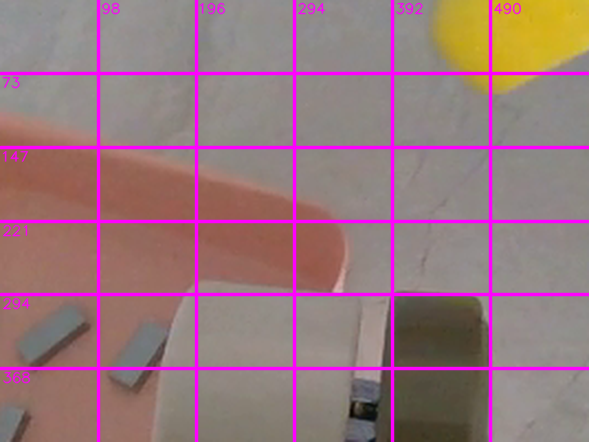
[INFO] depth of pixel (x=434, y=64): 0.384 meters
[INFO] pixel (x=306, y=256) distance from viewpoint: 0.315 meters
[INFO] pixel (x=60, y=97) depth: 0.404 meters
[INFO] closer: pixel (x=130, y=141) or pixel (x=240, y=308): pixel (x=240, y=308)
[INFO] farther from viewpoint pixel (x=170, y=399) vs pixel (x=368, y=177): pixel (x=368, y=177)
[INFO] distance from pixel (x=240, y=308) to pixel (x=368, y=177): 0.285 meters
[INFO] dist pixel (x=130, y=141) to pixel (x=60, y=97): 0.047 meters
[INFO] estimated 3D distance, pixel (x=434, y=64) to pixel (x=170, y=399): 0.335 meters
